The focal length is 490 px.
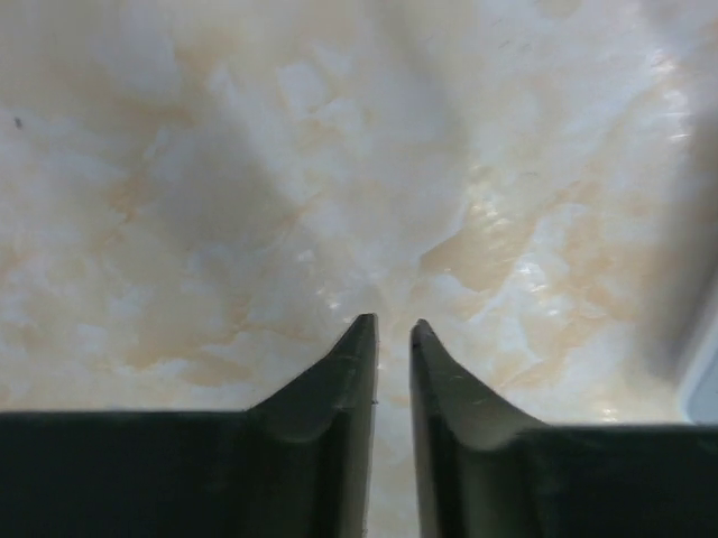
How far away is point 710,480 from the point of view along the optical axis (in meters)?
0.030

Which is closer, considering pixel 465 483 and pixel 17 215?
pixel 465 483

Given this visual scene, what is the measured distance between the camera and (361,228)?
16.8cm

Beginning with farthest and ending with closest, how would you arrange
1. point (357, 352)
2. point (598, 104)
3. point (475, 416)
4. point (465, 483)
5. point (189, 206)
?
point (189, 206) > point (598, 104) > point (357, 352) > point (475, 416) > point (465, 483)

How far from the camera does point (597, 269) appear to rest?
0.539 ft

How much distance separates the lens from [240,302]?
18.3 cm

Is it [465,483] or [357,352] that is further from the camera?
[357,352]

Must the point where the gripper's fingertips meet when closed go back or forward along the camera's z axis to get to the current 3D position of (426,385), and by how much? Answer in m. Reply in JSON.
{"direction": "back", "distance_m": 0.056}

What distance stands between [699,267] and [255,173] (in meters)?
0.156

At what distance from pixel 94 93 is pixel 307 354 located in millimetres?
115

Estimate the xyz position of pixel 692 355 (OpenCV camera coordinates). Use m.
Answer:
(0.124, 0.032, 0.172)

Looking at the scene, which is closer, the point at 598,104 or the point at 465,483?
the point at 465,483

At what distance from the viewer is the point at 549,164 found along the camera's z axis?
154mm

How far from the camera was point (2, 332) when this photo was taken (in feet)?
0.653

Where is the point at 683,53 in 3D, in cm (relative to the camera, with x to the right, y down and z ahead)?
(9.7, -6.5, 13.8)

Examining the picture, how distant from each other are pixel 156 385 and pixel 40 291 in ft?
0.183

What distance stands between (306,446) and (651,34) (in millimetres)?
157

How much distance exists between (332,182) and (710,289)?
0.452ft

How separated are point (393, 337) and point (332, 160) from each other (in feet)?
0.225

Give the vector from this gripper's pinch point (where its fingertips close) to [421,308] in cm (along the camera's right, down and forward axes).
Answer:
(1.3, -0.5, 2.8)

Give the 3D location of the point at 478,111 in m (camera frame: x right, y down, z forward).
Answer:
(0.038, -0.050, 0.150)

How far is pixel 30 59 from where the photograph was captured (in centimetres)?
16.0

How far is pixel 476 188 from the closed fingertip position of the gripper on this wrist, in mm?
56

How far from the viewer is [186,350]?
0.193 m

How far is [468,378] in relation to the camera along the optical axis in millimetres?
96

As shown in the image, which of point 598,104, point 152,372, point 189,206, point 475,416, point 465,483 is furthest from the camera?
point 152,372

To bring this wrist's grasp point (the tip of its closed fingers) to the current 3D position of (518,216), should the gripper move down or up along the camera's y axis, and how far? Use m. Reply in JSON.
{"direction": "up", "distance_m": 0.037}
